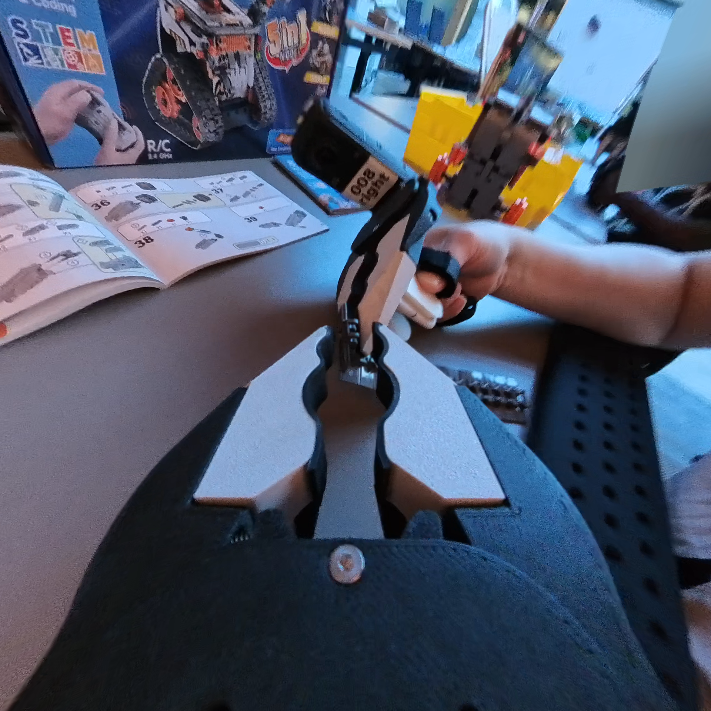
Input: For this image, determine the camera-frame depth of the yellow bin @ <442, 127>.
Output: Maybe 50.7 cm.
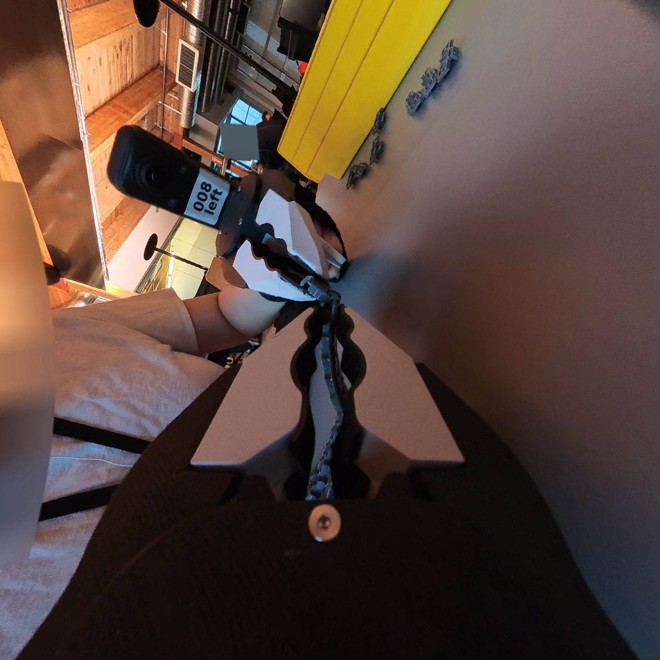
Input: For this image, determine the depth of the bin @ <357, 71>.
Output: Maybe 31.7 cm.
